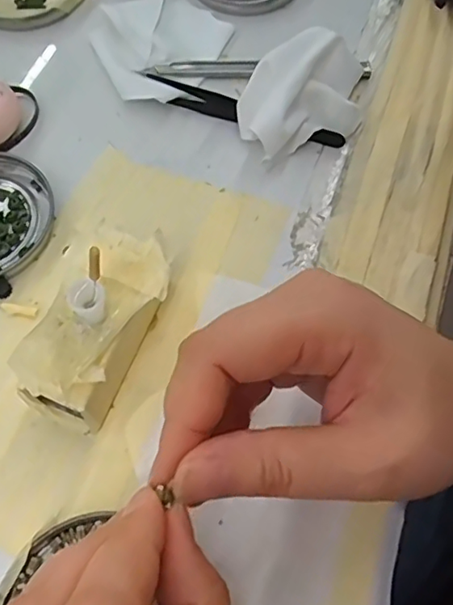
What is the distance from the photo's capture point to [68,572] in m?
0.14

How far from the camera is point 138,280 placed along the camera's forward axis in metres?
0.24

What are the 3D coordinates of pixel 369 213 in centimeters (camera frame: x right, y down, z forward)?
(7.3, -4.6, 28.7)

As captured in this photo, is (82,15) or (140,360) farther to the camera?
(82,15)

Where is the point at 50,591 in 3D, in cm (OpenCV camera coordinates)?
(-4.0, 6.6, 13.1)

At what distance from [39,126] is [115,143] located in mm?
46

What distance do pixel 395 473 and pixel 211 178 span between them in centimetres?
18.8

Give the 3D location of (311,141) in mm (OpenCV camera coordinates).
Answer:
(47, -90, 311)

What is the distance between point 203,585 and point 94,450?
0.10 metres

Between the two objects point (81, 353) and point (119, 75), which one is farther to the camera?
point (119, 75)

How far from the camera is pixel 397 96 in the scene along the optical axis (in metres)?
0.32

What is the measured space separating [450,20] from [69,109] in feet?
0.78

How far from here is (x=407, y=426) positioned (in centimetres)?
16.7

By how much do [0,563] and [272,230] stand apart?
0.624 feet

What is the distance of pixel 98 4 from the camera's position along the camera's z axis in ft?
1.14

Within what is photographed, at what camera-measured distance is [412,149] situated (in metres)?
0.30

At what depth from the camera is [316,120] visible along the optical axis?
1.007ft

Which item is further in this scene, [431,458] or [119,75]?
[119,75]

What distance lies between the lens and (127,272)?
0.24 m

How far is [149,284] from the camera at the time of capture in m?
0.24

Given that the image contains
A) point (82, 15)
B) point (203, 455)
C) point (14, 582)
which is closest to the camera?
point (203, 455)

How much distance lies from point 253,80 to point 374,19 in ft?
0.37

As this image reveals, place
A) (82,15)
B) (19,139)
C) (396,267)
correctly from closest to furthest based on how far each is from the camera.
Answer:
(396,267) < (19,139) < (82,15)
